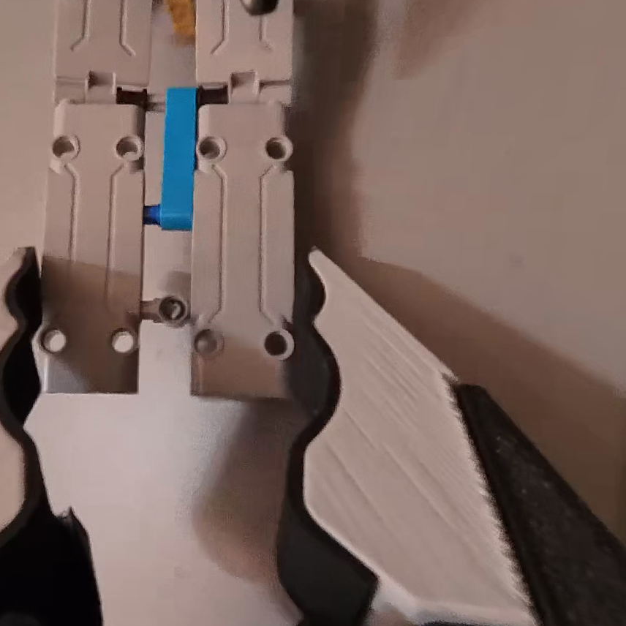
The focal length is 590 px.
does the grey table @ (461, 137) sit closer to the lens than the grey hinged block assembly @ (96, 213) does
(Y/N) N
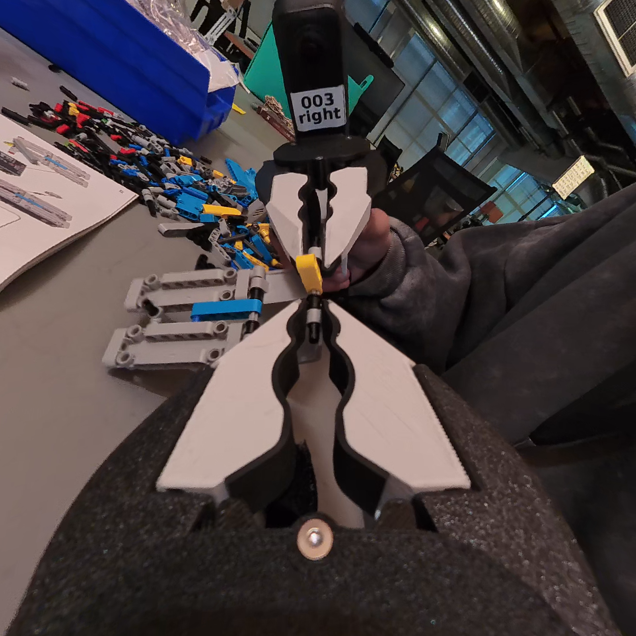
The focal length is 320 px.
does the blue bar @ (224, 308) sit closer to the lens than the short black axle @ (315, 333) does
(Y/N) N
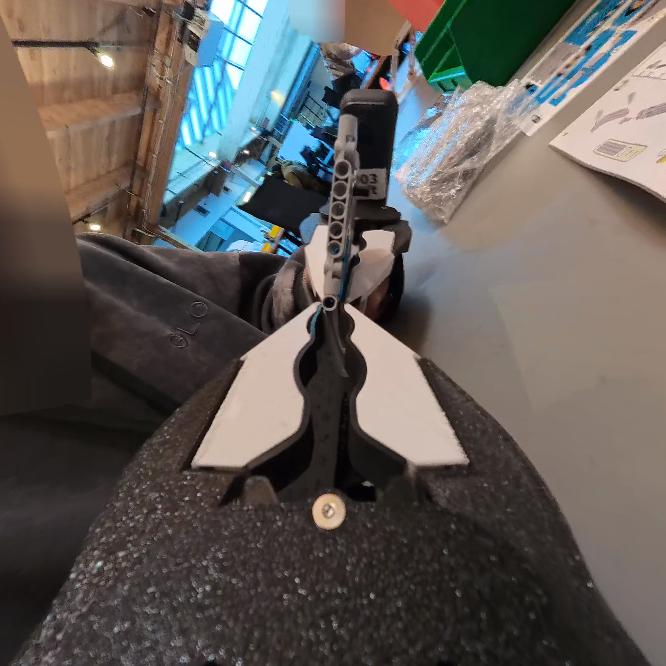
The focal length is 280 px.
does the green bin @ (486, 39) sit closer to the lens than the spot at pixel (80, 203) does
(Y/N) Y
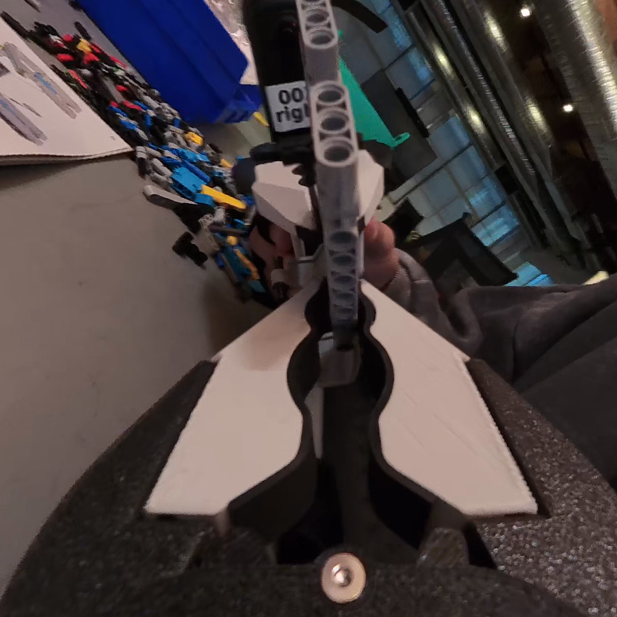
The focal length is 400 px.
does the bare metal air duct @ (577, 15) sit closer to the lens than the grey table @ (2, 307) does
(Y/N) N
